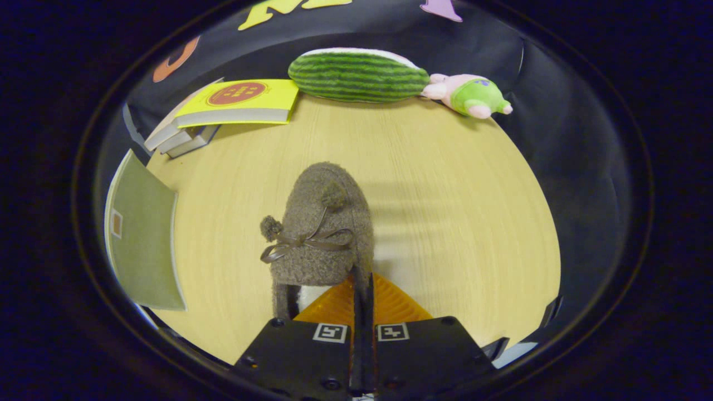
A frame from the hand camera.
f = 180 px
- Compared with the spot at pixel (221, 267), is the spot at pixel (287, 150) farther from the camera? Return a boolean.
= true
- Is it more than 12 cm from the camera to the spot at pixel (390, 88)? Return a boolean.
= true
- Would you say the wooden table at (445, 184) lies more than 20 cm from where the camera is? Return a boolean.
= true
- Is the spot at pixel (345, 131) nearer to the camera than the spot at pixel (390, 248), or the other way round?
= spot at pixel (390, 248)
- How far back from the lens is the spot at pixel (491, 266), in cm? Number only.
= 18.2
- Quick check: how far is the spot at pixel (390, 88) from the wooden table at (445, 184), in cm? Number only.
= 22.1
